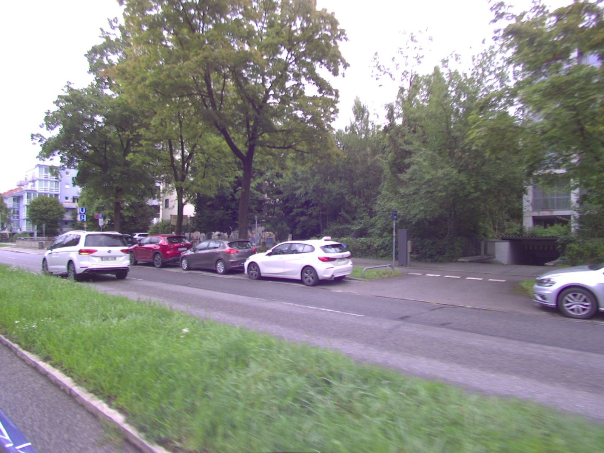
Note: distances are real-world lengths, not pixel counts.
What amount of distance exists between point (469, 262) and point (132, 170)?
21.6 meters

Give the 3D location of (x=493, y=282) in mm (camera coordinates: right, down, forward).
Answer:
(6040, 1706, 12058)

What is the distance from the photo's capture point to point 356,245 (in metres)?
23.0

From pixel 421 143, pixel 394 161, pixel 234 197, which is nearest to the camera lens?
pixel 421 143

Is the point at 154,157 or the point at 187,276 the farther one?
the point at 154,157

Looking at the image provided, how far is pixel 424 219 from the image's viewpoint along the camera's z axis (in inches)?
789

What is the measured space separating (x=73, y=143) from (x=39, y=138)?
1.95 m

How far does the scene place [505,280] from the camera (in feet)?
40.3

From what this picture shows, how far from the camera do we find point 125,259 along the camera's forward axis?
11.4 metres

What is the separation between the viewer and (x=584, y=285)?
8014mm

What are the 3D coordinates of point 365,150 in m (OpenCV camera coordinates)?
(5.19, -6.01, 30.96)

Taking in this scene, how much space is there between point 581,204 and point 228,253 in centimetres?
2163

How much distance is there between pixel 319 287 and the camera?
1202 cm

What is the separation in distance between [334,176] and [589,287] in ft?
101

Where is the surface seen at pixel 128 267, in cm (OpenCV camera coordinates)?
(-533, 122, 1141)

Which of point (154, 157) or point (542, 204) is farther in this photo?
point (542, 204)

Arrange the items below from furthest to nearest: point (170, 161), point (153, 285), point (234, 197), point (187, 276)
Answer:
point (234, 197)
point (170, 161)
point (187, 276)
point (153, 285)

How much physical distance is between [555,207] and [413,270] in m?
21.3

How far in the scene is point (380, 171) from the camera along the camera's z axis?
28.8 m

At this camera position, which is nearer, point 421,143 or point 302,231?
point 421,143

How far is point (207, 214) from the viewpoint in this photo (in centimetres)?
4109

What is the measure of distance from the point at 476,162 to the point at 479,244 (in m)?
7.02

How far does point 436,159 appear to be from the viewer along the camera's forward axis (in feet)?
59.5
